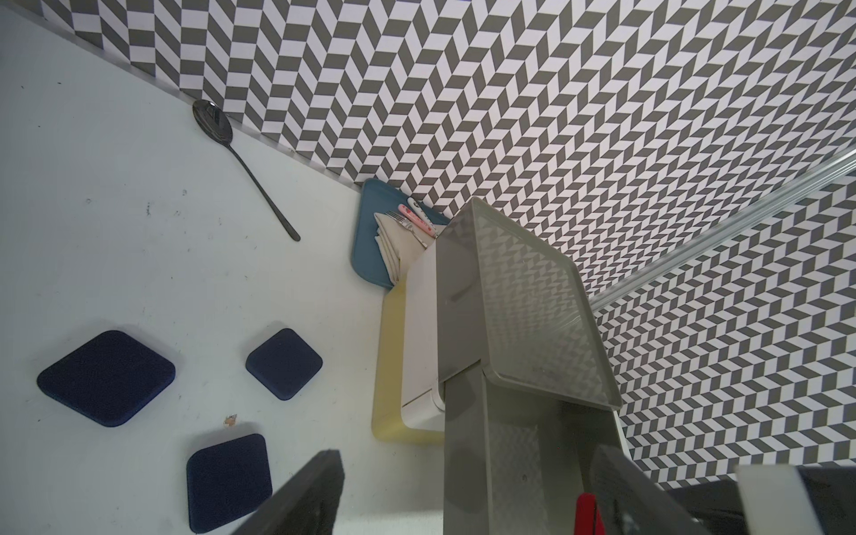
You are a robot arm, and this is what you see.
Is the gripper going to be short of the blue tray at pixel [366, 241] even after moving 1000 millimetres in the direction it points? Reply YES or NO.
NO

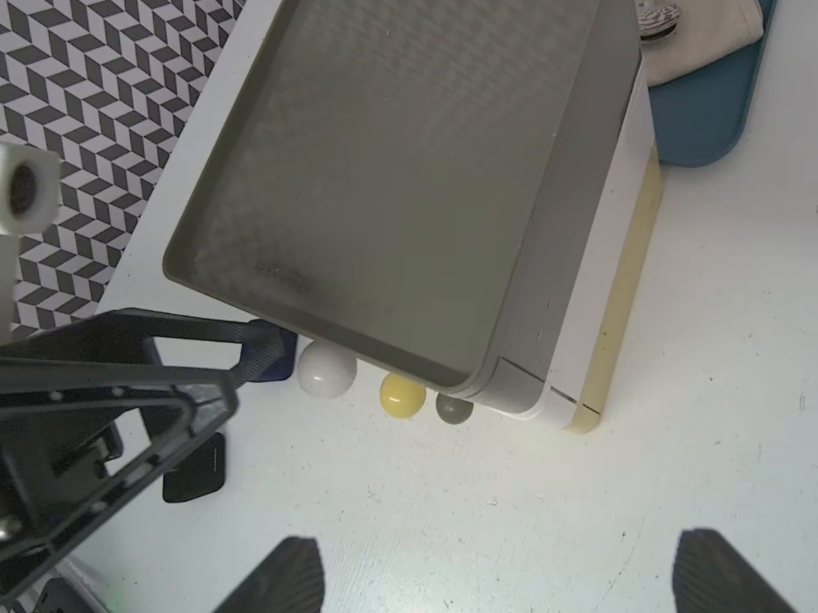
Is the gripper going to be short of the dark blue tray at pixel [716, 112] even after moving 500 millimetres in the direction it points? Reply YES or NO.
NO

